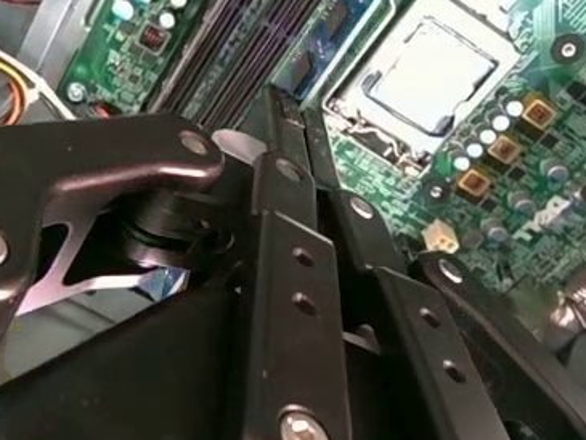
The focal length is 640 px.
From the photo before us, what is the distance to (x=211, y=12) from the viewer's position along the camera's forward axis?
218 millimetres

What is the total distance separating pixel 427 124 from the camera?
25.3cm

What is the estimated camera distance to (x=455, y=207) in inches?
11.09

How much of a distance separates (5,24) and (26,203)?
200 millimetres

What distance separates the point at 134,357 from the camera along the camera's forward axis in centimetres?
7.4

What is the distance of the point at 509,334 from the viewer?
0.385 feet

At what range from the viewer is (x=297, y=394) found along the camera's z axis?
7.2cm

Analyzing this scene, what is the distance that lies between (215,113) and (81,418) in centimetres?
19.7

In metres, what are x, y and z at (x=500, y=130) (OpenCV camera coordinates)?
(0.082, -0.036, 0.259)

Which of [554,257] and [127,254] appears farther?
[554,257]

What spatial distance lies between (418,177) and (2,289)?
8.69 inches

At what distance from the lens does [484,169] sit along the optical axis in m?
0.268

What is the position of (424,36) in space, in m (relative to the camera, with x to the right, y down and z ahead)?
(0.048, -0.068, 0.234)

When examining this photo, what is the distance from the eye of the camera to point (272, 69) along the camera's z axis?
0.241 m

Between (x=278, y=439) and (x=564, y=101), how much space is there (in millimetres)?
228

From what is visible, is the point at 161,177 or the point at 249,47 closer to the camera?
the point at 161,177

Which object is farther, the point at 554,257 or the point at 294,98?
the point at 554,257

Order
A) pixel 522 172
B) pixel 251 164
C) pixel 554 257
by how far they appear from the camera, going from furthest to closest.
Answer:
pixel 554 257 > pixel 522 172 > pixel 251 164

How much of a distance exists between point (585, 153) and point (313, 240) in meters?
0.203

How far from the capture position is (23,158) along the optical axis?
88 millimetres

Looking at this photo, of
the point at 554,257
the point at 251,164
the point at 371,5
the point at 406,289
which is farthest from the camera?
the point at 554,257

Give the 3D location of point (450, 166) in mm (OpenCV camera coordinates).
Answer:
(65, -23, 269)
